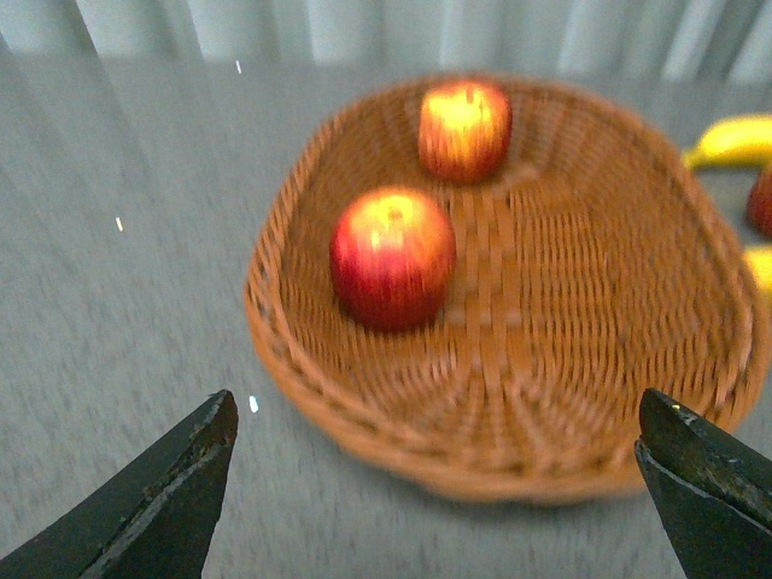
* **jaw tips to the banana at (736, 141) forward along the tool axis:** 33 centimeters.
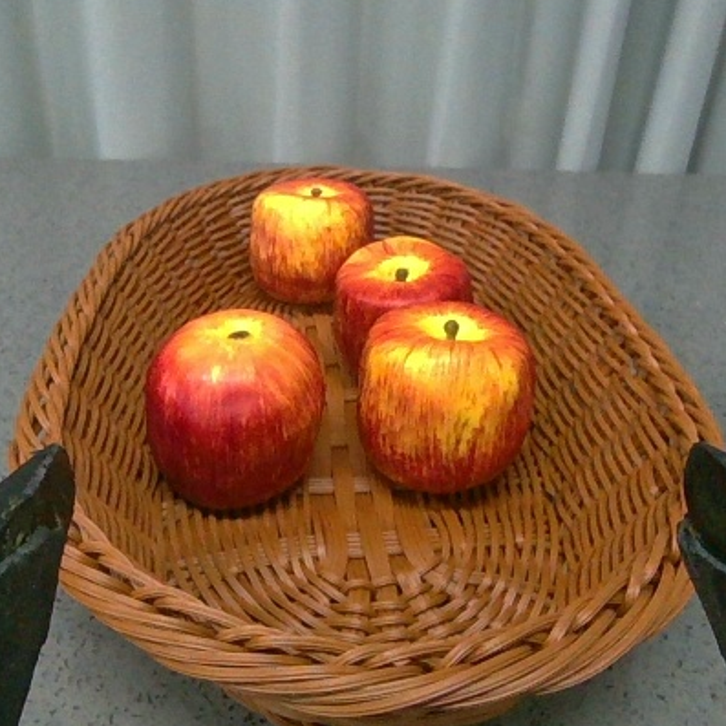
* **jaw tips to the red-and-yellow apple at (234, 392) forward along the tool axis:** 13 centimeters.
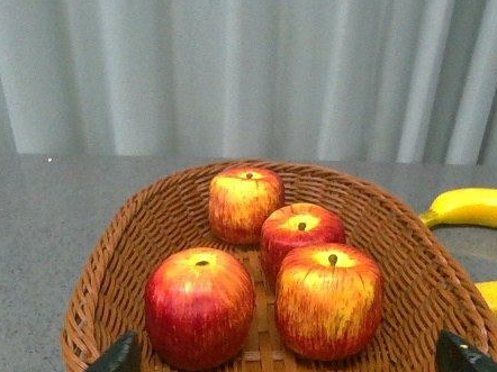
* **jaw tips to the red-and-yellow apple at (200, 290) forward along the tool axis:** 13 centimeters.
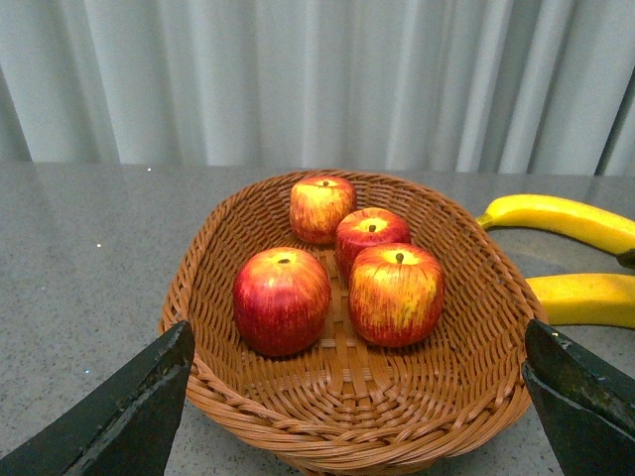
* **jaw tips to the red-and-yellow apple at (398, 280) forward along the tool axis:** 14 centimeters.
